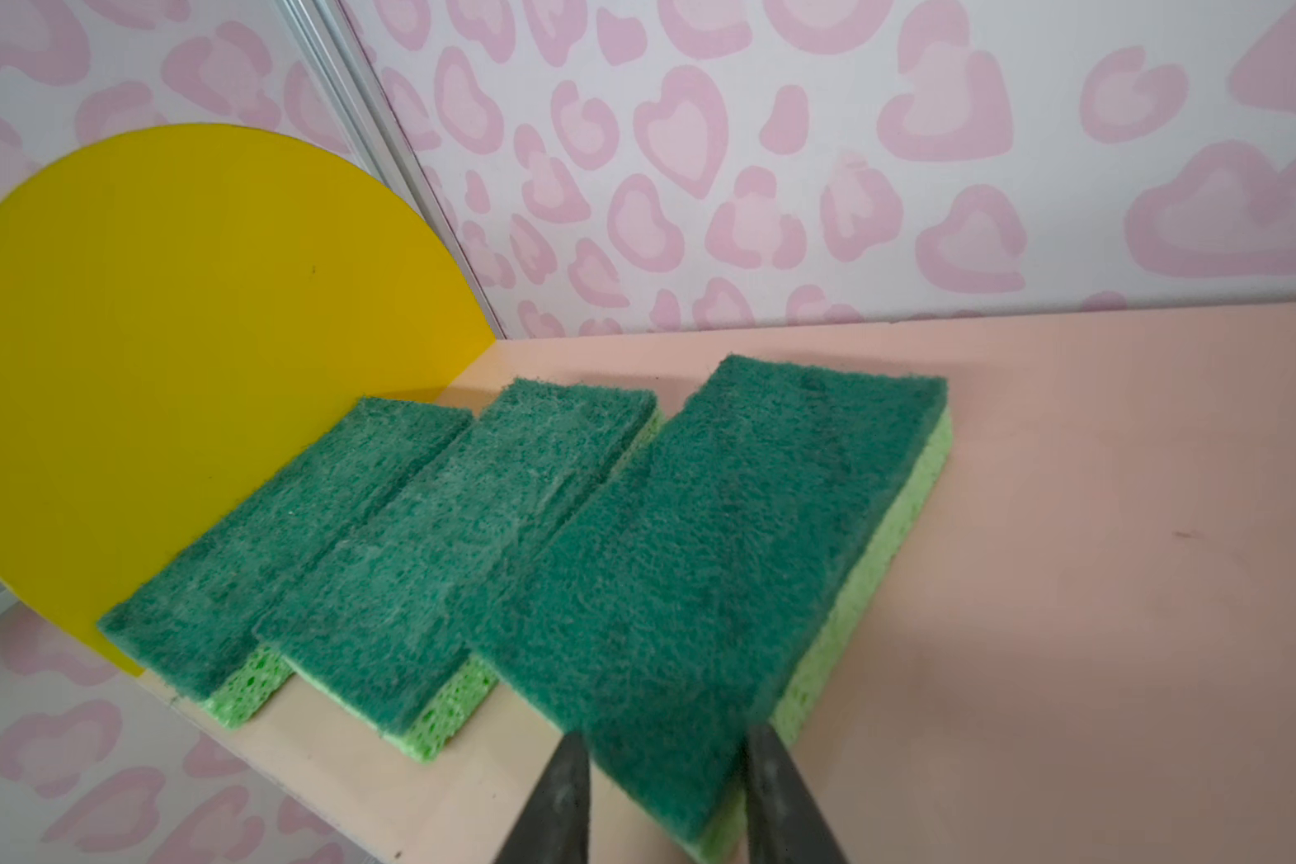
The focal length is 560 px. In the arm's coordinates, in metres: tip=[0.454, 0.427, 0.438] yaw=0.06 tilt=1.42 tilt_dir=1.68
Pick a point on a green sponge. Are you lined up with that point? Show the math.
Green sponge: pixel (188, 617)
Where the gripper would land, going straight down: (659, 760)
Gap right in the picture ≈ -0.148 m
Gap up in the picture ≈ 0.061 m
Picture right, in the arm's axes = (cos(yaw), sin(yaw)) = (cos(0.06), sin(0.06)) = (0.998, 0.060)
Picture up, in the arm's axes = (-sin(yaw), cos(yaw)) = (-0.060, 0.998)
Move = gap right × picture right + gap up × picture up = -0.148 × (0.998, 0.060) + 0.061 × (-0.060, 0.998) = (-0.151, 0.052) m
New position = tip + move = (0.454, 0.427) + (-0.151, 0.052) = (0.303, 0.479) m
Length of the move = √((-0.151)² + 0.052²) = 0.160 m
Lined up (within 0.02 m)? 0.160 ≥ 0.02, so no
